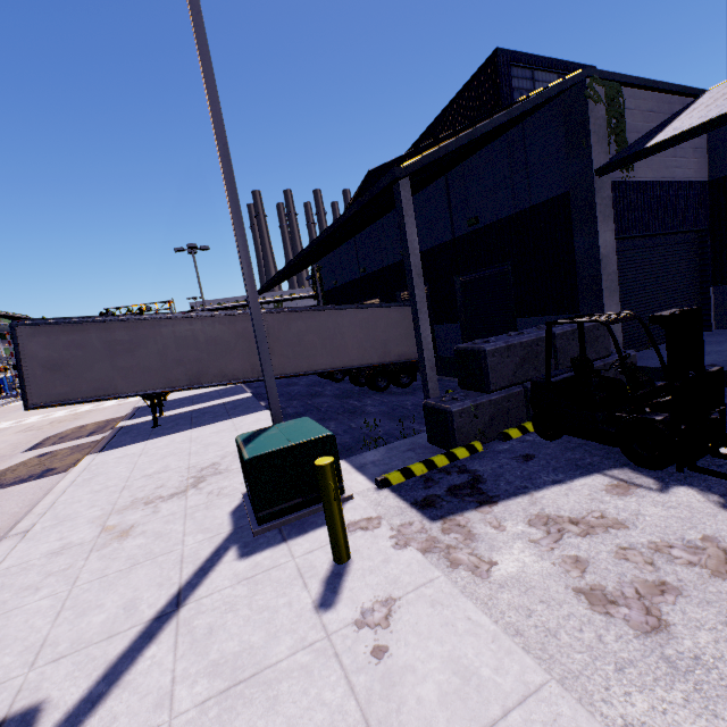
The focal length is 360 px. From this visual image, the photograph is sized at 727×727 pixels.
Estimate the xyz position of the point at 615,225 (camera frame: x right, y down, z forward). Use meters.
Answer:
(7.07, -3.88, 10.22)

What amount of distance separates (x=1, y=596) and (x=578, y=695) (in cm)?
637

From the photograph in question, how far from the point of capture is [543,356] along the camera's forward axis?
7875 millimetres

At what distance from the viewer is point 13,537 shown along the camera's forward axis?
607 cm

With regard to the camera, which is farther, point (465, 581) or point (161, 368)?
point (161, 368)

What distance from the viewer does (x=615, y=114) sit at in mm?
9883

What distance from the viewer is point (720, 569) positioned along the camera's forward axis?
338 centimetres

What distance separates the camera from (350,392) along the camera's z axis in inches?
691

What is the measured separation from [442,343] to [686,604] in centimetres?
1433

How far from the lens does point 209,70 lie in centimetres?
595

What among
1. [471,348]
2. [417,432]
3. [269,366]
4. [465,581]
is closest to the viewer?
[465,581]

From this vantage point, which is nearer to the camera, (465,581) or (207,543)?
(465,581)

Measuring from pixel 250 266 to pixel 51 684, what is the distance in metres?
5.56

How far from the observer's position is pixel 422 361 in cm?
793

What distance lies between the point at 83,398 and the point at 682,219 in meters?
20.2

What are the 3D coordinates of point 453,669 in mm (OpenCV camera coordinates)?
(675, 2288, 2717)

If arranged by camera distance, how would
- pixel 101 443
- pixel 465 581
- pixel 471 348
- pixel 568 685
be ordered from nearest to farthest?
1. pixel 568 685
2. pixel 465 581
3. pixel 471 348
4. pixel 101 443

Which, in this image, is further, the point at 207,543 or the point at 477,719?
the point at 207,543

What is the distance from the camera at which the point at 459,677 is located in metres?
2.65

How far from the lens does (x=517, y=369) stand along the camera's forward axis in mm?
7574

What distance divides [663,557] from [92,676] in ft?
17.9

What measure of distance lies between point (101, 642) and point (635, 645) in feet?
15.6

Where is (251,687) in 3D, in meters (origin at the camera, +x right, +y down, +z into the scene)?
(-0.87, 2.53, 2.84)
